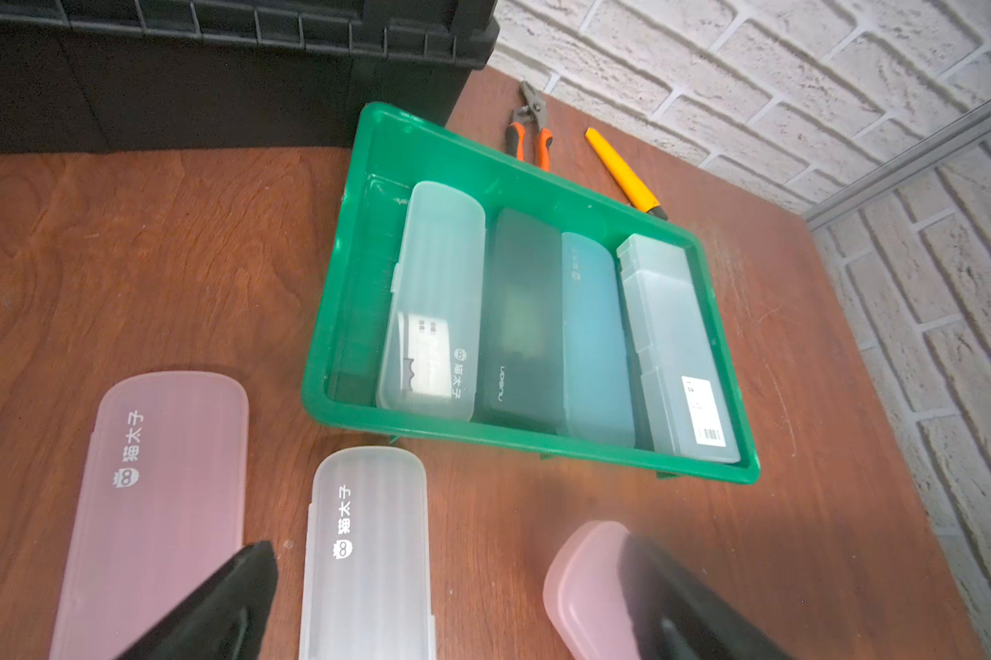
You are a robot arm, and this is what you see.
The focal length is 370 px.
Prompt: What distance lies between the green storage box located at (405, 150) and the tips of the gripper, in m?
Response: About 0.316 m straight-line.

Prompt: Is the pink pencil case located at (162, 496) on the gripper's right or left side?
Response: Left, as far as I can tell.

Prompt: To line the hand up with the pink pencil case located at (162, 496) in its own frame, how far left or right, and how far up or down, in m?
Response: You'd move 0.157 m left and 0.073 m down.

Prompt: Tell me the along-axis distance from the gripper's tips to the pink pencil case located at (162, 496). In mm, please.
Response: Looks like 82 mm.

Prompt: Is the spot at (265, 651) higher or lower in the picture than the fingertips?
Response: In the picture, the spot at (265, 651) appears lower than the fingertips.

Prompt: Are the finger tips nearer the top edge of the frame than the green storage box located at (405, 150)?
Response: No.

